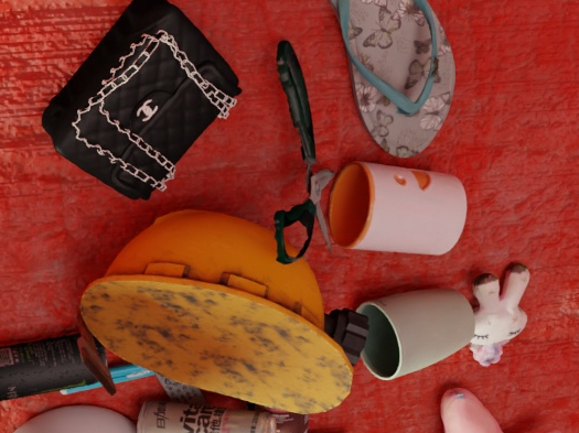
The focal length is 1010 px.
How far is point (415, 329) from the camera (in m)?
1.03
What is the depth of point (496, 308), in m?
1.08
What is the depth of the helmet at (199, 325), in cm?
93.8
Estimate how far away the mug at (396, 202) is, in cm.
97.4
